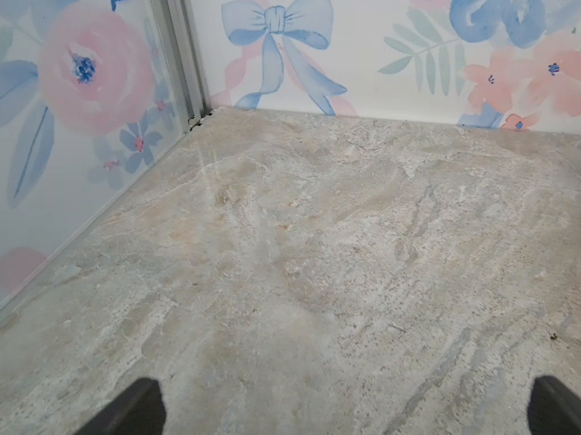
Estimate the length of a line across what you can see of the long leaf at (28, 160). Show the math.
True size ~ 8.2 cm
Opposite edges: (13, 206), (47, 108)
Size in pixels = sqrt((47 - 13)**2 + (206 - 108)**2) = 104 px
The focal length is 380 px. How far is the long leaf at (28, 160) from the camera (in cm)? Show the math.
Depth = focal length * true size / size in pixels = 380 * 8.2 / 104 = 30.0 cm
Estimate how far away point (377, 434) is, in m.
0.19
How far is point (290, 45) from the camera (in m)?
0.48
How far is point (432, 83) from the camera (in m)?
0.47
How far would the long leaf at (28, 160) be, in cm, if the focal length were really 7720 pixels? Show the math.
Depth = focal length * true size / size in pixels = 7720 * 8.2 / 104 = 608.7 cm
